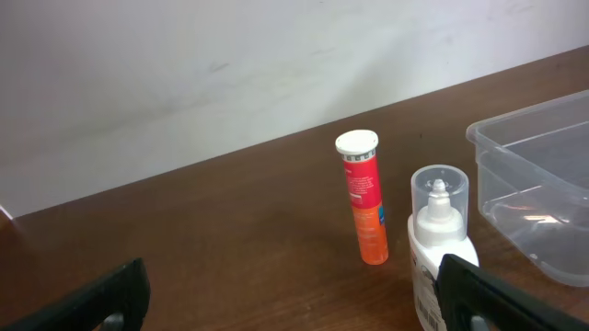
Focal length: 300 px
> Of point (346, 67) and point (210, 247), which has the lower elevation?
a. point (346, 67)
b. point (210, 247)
b
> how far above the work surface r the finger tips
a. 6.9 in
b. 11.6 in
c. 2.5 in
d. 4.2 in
a
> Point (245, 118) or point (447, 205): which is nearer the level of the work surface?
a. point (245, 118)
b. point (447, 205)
a
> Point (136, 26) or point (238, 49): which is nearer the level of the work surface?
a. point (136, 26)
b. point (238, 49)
b
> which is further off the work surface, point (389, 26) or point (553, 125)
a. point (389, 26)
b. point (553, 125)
a
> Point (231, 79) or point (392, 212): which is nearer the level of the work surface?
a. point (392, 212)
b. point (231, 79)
a
